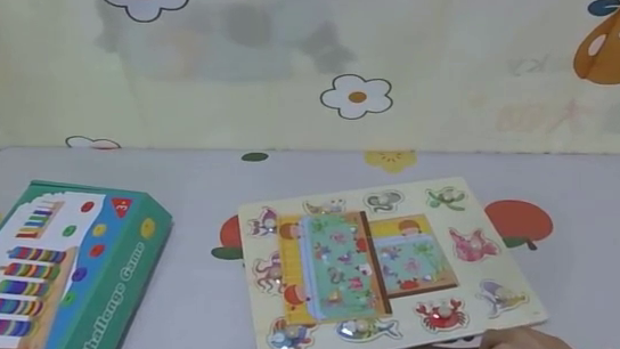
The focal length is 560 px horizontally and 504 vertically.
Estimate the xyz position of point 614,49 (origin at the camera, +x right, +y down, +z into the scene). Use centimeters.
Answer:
(36.4, -16.4, 64.6)

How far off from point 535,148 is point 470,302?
29.4cm

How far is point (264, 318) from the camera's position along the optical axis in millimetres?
601

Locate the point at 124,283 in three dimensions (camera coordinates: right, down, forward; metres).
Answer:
(-0.187, 0.120, 0.595)

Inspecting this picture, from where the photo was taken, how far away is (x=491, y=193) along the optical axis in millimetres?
740

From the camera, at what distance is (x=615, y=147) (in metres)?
0.802

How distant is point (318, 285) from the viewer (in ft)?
2.057

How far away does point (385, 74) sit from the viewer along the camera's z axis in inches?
26.13

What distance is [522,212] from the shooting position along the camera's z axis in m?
0.717

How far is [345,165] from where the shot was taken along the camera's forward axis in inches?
30.54

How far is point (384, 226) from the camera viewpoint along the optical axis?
698 mm

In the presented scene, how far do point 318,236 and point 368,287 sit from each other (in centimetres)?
8.9

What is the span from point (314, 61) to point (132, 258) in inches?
12.24

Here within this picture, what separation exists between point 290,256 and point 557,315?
11.31 inches

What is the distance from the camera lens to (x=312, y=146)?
79.0 cm

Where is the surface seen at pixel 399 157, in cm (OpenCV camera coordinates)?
(12.5, -2.8, 78.6)
